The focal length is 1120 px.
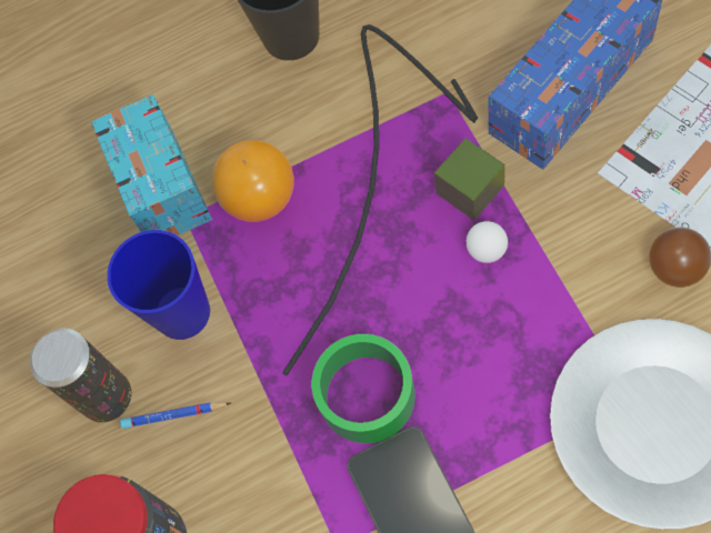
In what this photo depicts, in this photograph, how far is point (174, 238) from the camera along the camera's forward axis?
1.016 meters

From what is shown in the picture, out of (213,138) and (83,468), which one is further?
(213,138)

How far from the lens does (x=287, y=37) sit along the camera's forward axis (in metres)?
1.154

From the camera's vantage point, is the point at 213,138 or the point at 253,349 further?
the point at 213,138

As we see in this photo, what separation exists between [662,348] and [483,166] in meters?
0.240

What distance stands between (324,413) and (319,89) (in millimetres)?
369

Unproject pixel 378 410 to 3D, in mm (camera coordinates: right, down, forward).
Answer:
(21, 135, 1052)

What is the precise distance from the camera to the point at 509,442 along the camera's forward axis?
3.369 ft

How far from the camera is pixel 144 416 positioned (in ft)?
3.495

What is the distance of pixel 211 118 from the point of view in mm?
1191

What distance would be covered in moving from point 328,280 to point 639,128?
13.80 inches

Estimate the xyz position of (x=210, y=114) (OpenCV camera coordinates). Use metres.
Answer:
(-0.154, -0.161, 1.192)

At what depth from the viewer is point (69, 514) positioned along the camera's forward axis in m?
0.905

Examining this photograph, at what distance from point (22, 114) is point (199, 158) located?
209 mm

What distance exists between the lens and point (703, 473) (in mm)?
992

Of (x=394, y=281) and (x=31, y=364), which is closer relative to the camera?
(x=31, y=364)

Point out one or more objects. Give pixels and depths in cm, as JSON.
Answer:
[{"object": "cup", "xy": [158, 282], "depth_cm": 109.4}, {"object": "plate", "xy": [660, 423], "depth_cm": 101.4}, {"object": "block", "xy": [470, 179], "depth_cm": 107.6}, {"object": "box", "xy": [150, 169], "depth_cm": 108.4}]

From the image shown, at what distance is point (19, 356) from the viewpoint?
1.112 meters
